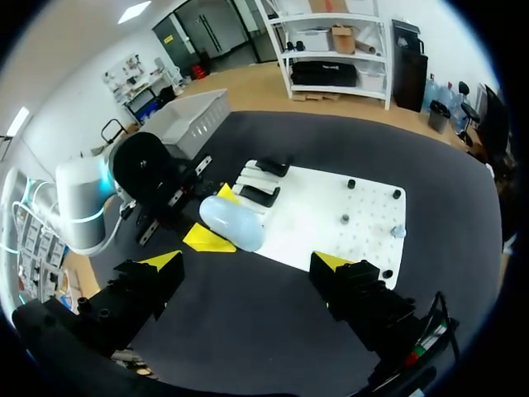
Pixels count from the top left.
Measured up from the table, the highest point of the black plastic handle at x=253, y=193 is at 3.7 cm.
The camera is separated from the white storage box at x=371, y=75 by 113.4 cm.
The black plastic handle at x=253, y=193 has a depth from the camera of 26.9 cm.
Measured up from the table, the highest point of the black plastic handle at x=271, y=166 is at 2.8 cm.
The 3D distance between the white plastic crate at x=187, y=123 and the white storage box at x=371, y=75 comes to 176.5 cm.
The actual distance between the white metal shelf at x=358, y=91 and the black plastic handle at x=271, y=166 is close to 181.5 cm.
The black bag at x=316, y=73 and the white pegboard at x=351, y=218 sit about 189.5 cm from each other.
